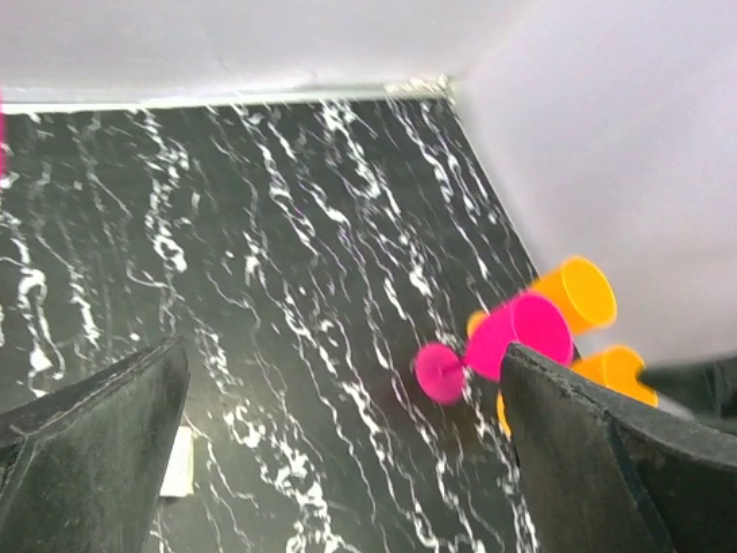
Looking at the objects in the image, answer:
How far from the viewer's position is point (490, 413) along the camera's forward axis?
67.0 cm

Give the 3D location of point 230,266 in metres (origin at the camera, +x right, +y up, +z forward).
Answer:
(-0.149, 0.011, 0.564)

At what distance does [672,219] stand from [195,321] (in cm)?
62.1

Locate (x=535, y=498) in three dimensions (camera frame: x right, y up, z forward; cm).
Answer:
(3.8, -5.1, 12.2)

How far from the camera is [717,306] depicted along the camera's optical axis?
2.279 feet

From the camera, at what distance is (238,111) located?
2.157 feet

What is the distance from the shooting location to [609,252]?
0.789 meters

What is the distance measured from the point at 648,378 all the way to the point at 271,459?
34.8 cm

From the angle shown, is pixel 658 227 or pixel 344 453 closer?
pixel 344 453

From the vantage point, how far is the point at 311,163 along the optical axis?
68.2 centimetres

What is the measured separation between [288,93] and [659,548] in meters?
0.716

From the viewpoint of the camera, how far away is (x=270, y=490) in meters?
0.491

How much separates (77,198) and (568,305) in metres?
0.517

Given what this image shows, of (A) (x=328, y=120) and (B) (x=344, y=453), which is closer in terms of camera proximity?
(B) (x=344, y=453)

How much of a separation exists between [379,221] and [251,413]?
1.017 feet

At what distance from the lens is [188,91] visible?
0.621 meters

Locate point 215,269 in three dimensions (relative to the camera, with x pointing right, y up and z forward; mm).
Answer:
(-162, 8, 553)

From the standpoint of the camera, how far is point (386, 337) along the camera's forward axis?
63.4cm

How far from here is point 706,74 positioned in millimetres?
654

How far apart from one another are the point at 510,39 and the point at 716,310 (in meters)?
0.503

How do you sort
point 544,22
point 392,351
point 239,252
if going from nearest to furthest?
point 239,252 → point 392,351 → point 544,22

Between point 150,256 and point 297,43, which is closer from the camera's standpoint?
point 150,256

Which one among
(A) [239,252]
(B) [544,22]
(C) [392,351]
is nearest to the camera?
(A) [239,252]
